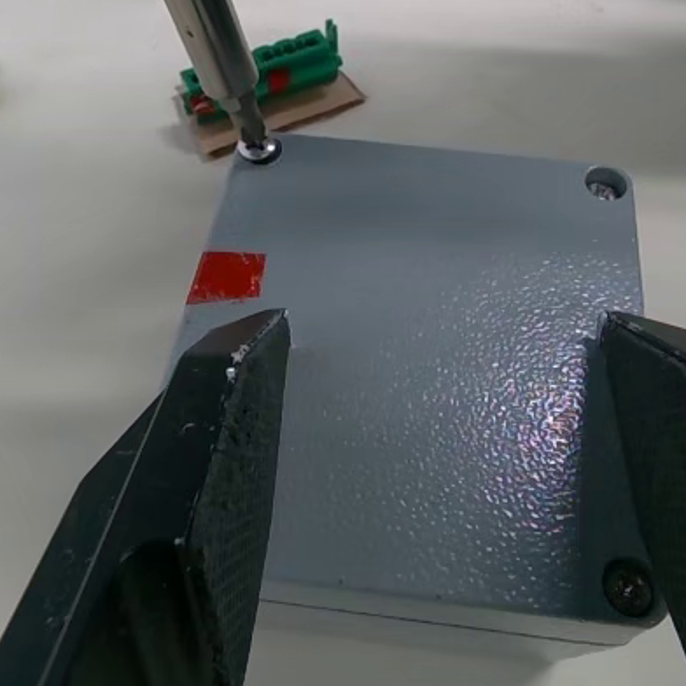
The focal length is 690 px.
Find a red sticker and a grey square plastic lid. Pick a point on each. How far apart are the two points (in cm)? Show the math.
Red sticker: pixel (230, 275), depth ≈ 11.1 cm
Grey square plastic lid: pixel (443, 280), depth ≈ 10.9 cm
Offset across the image ≈ 3.4 cm
Depth offset = 11.1 − 10.9 = 0.2 cm
Straight-line distance = √(offset across the image² + depth offset²) = √(3.4² + 0.2²) = 3.4 cm
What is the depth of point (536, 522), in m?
0.086
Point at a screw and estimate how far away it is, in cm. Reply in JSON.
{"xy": [627, 581], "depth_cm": 8.2}
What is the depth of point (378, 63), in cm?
24.1
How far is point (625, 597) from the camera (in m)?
0.081
